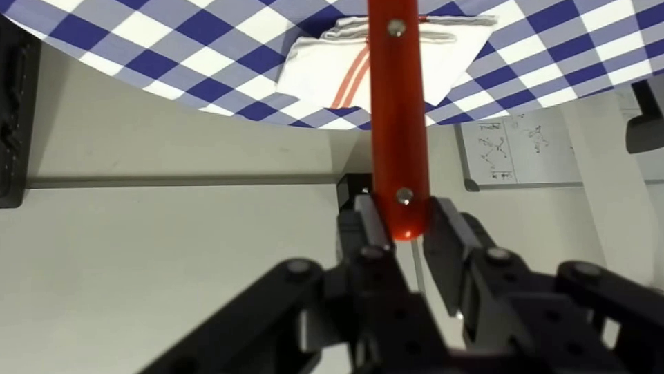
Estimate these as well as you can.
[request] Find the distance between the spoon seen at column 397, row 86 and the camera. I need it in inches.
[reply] Approximately 6.4 inches.
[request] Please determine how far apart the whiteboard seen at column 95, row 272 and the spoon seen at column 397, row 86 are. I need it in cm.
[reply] Approximately 118.3 centimeters.
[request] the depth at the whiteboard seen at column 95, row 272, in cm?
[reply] Approximately 117.0 centimeters.
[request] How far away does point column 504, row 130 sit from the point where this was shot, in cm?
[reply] Approximately 162.0 centimeters.
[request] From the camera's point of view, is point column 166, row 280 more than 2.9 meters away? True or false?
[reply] False.
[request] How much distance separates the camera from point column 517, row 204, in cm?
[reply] Approximately 154.4 centimeters.
